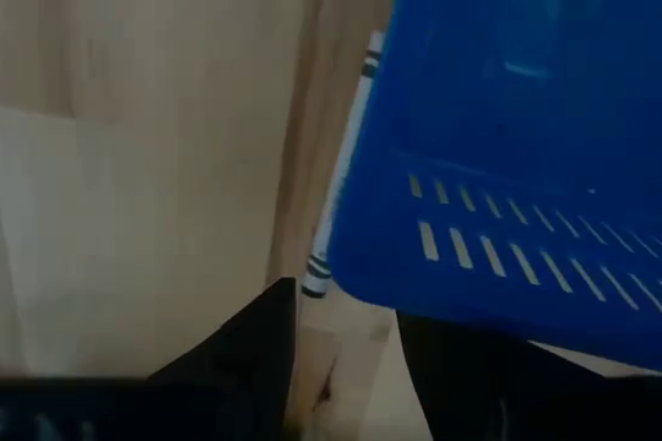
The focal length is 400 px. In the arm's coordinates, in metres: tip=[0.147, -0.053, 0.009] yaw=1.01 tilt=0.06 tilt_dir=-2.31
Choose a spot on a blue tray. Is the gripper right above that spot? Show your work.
Blue tray: at (587, 87)
Where the gripper would land: (349, 259)
Gap right in the image ≈ 0.061 m
Gap up in the image ≈ 0.054 m
Image right, in the arm's axes = (cos(yaw), sin(yaw)) = (cos(1.01), sin(1.01)) = (0.532, 0.847)
Image up, in the arm's axes = (-sin(yaw), cos(yaw)) = (-0.847, 0.532)
Move = gap right · image right + gap up · image up = 0.061 · (0.532, 0.847) + 0.054 · (-0.847, 0.532) = (-0.013, 0.080) m
Goal = tip + move = (0.147, -0.053) + (-0.013, 0.080) = (0.134, 0.027) m
Length of the move = √((-0.013)² + 0.080²) = 0.081 m
Lined up (within 0.02 m)? 0.081 ≥ 0.02, so no
